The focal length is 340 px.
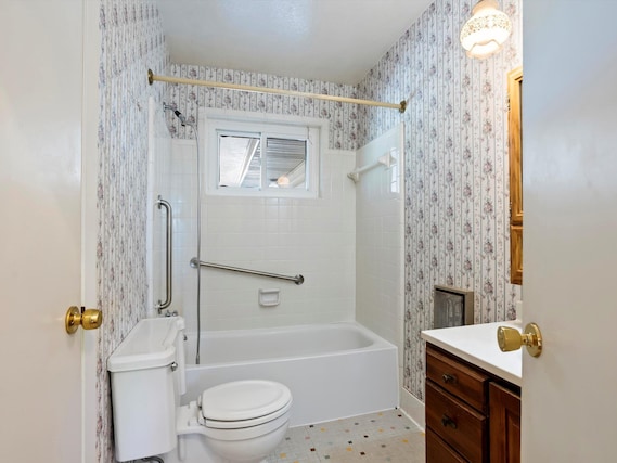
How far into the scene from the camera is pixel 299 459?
1.84 meters

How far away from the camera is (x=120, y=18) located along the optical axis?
139 cm

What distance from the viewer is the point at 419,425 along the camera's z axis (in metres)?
2.10

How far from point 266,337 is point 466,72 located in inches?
93.8

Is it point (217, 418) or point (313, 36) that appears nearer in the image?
point (217, 418)

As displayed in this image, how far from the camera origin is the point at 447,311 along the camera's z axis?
5.95 ft

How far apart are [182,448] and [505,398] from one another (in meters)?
1.41

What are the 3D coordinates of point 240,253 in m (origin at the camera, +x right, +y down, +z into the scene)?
(-0.59, 0.19, 2.93)

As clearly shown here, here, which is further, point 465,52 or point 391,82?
point 391,82

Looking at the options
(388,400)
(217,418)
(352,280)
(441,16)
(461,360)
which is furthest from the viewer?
(352,280)

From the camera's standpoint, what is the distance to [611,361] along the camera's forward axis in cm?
49

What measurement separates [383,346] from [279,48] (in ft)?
7.74

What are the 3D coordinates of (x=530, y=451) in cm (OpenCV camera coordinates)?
(45, 45, 67)

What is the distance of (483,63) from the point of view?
1.61 metres

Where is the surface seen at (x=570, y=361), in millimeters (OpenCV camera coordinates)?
(448, 222, 556)

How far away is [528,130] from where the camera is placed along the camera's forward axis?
0.67 metres

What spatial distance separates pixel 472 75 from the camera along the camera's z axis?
66.5 inches

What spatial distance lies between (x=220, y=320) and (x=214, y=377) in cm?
78

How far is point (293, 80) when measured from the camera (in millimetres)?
3052

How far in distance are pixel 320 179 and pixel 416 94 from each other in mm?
1178

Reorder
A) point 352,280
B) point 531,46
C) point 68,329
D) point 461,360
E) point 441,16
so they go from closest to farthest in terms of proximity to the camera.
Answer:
point 531,46 → point 68,329 → point 461,360 → point 441,16 → point 352,280

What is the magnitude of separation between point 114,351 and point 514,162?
1798 millimetres

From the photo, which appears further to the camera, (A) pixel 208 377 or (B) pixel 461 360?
(A) pixel 208 377
